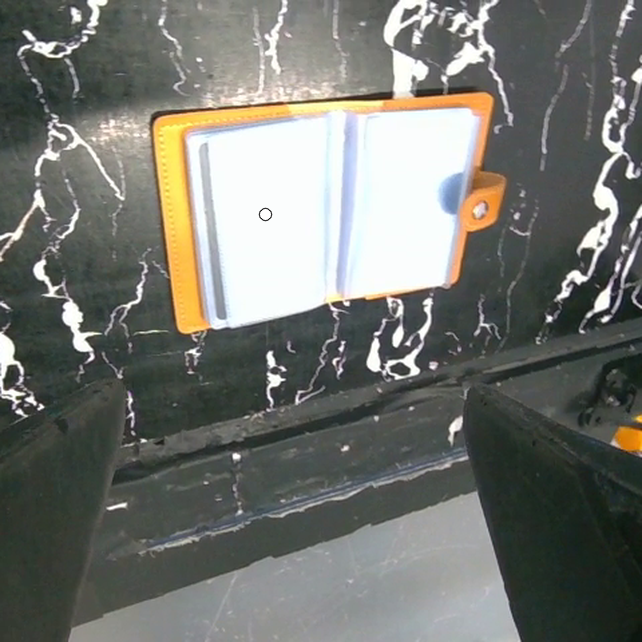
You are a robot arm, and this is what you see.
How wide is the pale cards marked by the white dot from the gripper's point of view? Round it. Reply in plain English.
Roughly 0.07 meters.
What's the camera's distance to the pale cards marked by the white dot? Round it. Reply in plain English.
0.26 meters, roughly.
